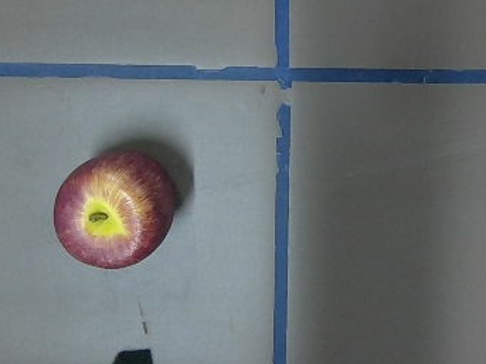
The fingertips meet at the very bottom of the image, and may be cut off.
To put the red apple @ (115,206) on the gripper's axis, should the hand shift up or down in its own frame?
down
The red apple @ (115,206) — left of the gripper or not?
yes
